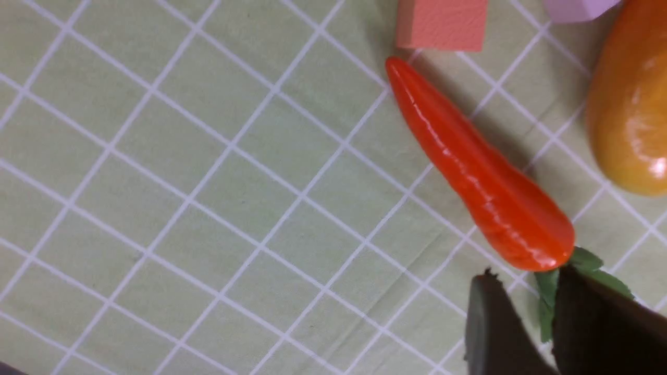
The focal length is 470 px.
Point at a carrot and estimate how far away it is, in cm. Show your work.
Location: (480, 172)
Edges: (394, 96), (563, 264)
Size in pixels = sqrt((563 - 394)^2 + (264 - 96)^2) = 238 px
Actual size ≈ 12.8 cm
Depth = focal length * actual size / size in pixels = 470 * 12.8 / 238 = 25.3 cm
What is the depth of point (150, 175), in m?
0.259
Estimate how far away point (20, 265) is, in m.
0.262
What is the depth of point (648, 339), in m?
0.083
